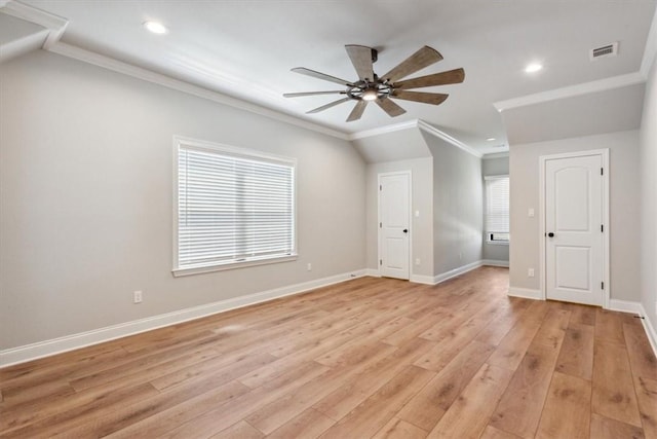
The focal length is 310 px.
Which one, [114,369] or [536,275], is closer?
[114,369]

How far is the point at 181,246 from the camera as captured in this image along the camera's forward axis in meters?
3.69

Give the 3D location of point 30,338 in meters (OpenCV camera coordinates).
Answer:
(-2.59, 1.04, 2.70)

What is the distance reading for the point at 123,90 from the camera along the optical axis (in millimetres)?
3256

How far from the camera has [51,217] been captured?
9.23 ft

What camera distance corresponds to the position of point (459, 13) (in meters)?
2.43

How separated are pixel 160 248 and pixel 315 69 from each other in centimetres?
263

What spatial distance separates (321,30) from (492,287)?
16.2 ft

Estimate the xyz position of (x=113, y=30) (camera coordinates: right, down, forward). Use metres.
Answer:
(-1.86, -1.63, 2.68)

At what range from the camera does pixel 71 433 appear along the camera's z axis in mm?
1802

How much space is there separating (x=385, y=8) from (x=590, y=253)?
4.33 metres

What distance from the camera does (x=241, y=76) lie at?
3590mm

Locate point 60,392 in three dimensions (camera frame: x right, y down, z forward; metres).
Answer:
(-1.93, 1.24, 2.23)

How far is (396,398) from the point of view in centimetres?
213

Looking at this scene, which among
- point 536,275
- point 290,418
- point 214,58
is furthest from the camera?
point 536,275

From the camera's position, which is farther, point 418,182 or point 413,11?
point 418,182

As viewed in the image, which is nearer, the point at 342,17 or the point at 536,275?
the point at 342,17

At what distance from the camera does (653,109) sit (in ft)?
9.31

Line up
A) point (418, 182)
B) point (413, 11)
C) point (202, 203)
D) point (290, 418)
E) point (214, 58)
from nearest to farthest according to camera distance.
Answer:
point (290, 418), point (413, 11), point (214, 58), point (202, 203), point (418, 182)

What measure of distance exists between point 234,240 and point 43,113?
7.55 ft

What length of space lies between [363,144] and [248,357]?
4534 mm

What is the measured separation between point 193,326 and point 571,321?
4445 millimetres

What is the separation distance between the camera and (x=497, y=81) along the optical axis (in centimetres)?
363
